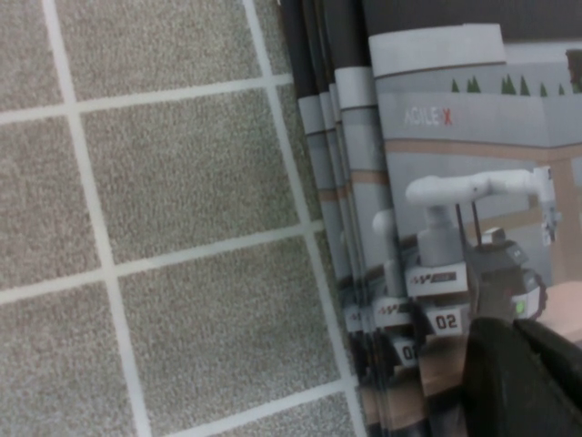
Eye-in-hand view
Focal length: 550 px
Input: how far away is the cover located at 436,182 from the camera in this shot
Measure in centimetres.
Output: 12.7 cm.
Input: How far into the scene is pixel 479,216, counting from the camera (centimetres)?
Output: 12.9 cm.
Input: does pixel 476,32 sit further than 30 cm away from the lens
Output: Nope.
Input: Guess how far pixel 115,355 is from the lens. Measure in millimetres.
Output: 129 mm.
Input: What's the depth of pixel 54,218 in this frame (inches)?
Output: 5.1 in.
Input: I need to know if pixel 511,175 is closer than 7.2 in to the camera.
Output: Yep.
